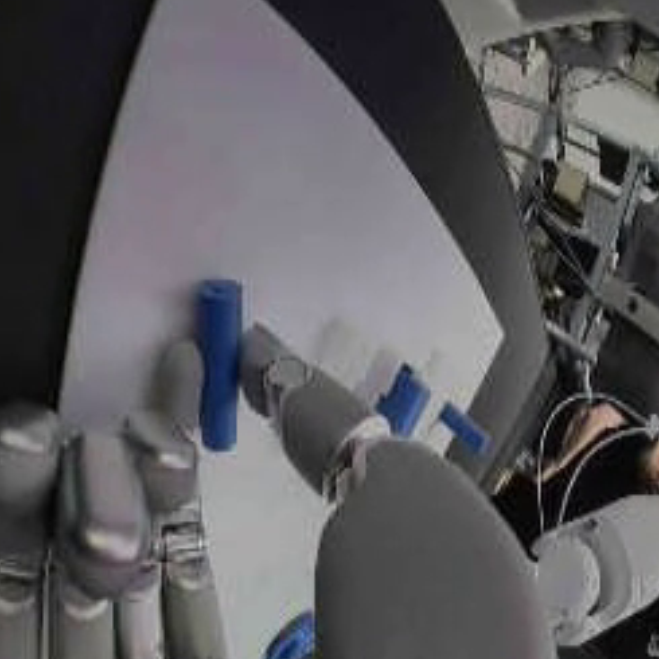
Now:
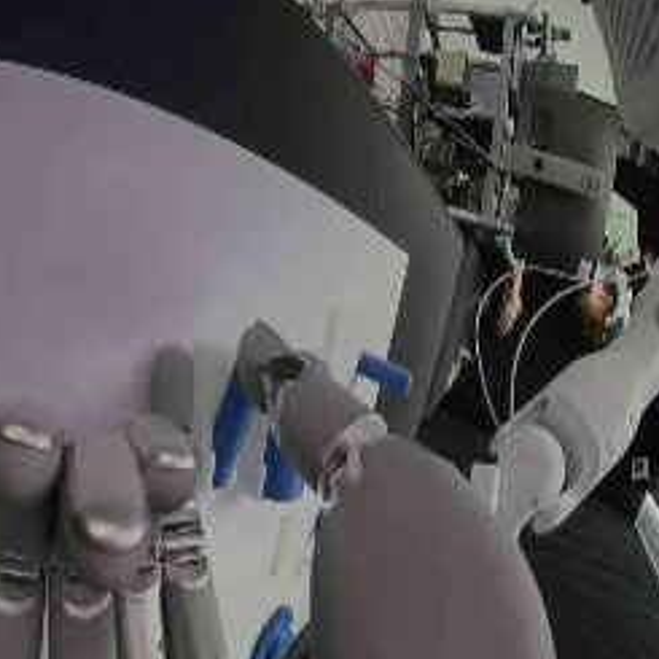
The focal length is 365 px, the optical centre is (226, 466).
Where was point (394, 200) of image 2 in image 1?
[502, 271]
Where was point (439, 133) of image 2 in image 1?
[546, 241]
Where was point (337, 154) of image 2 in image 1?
[469, 207]
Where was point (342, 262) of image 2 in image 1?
[451, 304]
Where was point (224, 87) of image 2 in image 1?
[402, 109]
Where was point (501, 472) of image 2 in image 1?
[539, 572]
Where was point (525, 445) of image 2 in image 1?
[566, 556]
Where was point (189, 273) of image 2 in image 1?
[342, 244]
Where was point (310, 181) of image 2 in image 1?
[444, 219]
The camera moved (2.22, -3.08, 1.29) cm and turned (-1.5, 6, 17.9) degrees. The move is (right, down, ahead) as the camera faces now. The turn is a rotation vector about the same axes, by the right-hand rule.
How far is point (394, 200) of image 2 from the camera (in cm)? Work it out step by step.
Match in image 1: (502, 271)
Lens distortion: too large to triangulate
Depth by eye: about 24.7 cm
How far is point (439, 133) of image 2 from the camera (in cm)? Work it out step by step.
Match in image 1: (546, 241)
Lens distortion: too large to triangulate
Depth by eye: about 101.0 cm
